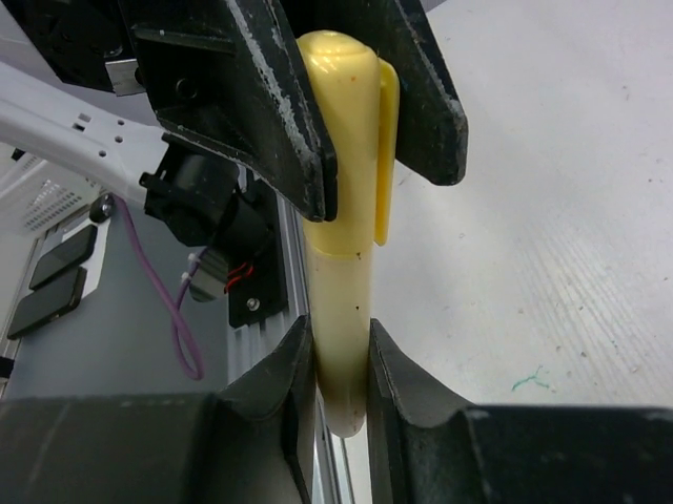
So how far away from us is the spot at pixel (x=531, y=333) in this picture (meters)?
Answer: 0.297 meters
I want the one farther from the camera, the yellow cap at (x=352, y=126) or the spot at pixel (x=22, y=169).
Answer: The spot at pixel (x=22, y=169)
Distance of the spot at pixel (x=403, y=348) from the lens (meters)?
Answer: 0.341 meters
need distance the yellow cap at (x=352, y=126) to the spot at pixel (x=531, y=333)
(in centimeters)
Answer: 27.6 centimeters
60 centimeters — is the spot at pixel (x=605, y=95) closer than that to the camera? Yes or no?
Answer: Yes
